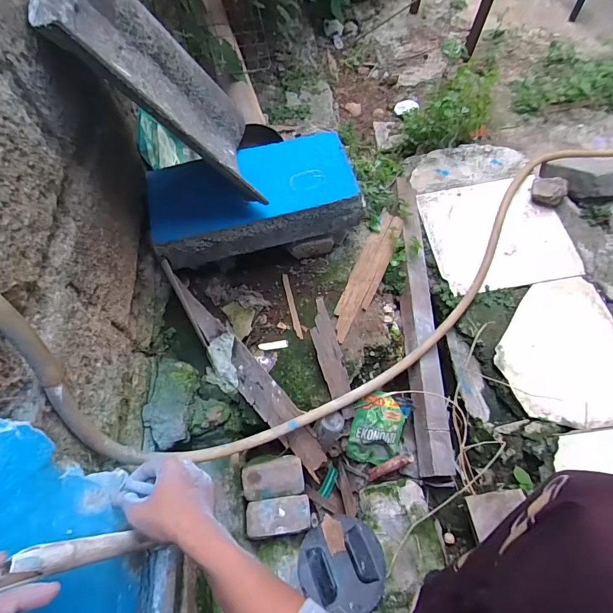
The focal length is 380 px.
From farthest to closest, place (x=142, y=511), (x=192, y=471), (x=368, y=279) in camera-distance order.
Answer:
1. (x=368, y=279)
2. (x=192, y=471)
3. (x=142, y=511)

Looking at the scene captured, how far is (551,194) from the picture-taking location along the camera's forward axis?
844 mm

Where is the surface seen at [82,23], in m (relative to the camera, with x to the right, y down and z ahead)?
(-0.286, -0.361, 0.480)

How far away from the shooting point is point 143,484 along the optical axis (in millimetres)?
448

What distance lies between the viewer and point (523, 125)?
1135mm

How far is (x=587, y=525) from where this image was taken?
10.12 inches

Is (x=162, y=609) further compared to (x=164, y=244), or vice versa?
(x=164, y=244)

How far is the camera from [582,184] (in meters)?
0.83

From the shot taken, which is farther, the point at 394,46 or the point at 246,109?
the point at 394,46

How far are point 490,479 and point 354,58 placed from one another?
133.9cm

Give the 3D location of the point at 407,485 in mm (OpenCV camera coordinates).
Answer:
(177, 313, 658)

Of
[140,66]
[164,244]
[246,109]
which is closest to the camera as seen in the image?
[140,66]

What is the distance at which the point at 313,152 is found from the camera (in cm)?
76.0

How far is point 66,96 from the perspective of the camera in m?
0.52

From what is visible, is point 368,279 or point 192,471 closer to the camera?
point 192,471

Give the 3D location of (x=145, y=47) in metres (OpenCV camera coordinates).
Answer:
(-0.247, -0.397, 0.577)

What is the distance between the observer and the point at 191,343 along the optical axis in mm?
755

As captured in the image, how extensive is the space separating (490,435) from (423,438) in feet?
0.38

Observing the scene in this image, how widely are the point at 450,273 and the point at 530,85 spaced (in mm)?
776

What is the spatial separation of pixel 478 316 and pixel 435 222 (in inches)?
10.03

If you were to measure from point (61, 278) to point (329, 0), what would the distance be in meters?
1.41

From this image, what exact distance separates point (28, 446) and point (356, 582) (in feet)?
1.70

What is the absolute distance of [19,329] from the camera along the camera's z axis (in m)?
0.35
